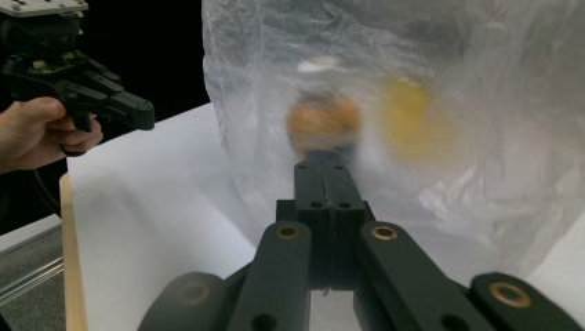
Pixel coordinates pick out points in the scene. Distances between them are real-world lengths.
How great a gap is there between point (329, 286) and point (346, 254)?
0.01m

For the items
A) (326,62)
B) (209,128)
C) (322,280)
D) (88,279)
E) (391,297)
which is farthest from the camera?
(209,128)

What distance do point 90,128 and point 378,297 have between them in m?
0.33

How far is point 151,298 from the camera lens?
26.7 centimetres

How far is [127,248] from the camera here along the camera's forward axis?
319 mm

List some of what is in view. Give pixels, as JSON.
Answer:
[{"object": "blurred bottle", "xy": [322, 123]}]

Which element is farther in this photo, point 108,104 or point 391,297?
point 108,104

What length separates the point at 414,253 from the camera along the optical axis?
0.06 metres

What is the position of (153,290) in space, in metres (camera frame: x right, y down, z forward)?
(-0.127, 0.115, 0.274)

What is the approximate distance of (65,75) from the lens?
27.8cm

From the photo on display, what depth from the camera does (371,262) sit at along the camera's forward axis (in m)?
0.06

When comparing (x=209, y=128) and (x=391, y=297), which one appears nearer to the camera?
(x=391, y=297)

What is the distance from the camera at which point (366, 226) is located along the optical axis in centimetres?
7.2

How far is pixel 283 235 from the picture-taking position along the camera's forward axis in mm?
72

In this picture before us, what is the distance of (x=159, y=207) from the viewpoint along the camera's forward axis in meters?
0.37

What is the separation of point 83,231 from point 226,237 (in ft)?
0.60

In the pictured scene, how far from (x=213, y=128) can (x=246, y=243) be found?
0.27m

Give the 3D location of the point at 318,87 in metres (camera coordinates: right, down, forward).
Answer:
(0.019, -0.057, 0.219)
